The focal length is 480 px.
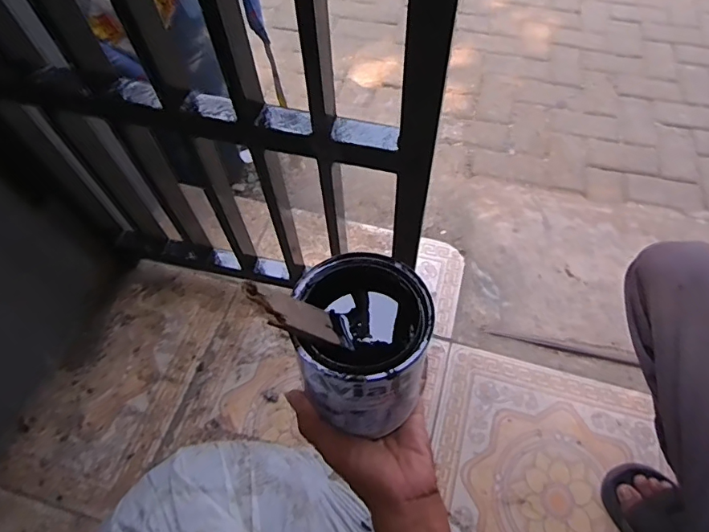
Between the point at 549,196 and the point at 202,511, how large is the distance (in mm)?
1069

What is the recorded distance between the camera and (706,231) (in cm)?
117.6

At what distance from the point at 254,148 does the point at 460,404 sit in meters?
0.527

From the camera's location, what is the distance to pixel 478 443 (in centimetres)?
76.9

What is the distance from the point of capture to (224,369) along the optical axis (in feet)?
2.759

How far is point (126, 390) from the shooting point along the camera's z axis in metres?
0.836

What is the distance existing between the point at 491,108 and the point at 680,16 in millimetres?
823

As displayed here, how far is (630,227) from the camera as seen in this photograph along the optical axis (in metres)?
1.166

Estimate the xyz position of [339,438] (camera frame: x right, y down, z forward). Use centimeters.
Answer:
(-1.1, 13.5, 39.0)

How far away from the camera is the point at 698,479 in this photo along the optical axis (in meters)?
0.486

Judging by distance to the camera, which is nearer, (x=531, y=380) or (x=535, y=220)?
(x=531, y=380)

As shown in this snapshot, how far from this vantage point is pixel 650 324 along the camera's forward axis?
555 millimetres

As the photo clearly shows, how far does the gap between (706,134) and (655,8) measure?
0.606 metres

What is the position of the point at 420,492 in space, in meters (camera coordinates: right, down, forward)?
(0.052, 0.176, 0.385)

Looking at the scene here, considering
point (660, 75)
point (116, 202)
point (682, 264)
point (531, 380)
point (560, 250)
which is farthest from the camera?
point (660, 75)

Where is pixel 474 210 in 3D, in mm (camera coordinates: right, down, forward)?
(311, -144, 1209)

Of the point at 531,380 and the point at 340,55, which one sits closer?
the point at 531,380

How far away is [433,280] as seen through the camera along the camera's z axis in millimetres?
905

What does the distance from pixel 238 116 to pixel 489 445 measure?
0.614 m

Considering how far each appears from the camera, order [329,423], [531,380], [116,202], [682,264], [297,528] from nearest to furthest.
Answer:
[329,423] → [682,264] → [297,528] → [116,202] → [531,380]

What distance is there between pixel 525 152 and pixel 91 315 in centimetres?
113.2

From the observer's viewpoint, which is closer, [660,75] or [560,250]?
[560,250]

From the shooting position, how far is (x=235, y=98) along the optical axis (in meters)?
0.461
